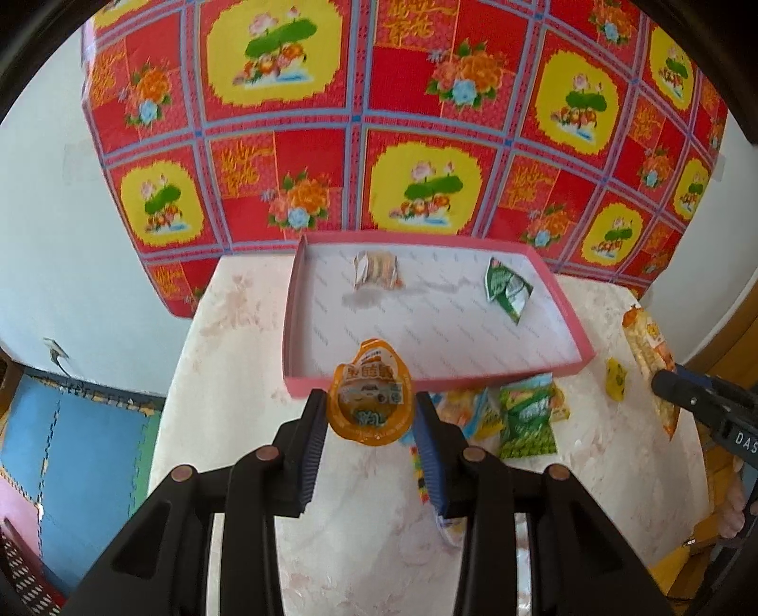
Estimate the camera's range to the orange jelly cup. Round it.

11 cm

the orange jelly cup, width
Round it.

4 cm

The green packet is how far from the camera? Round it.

27 cm

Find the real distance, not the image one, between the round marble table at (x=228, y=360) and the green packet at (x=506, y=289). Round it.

27 cm

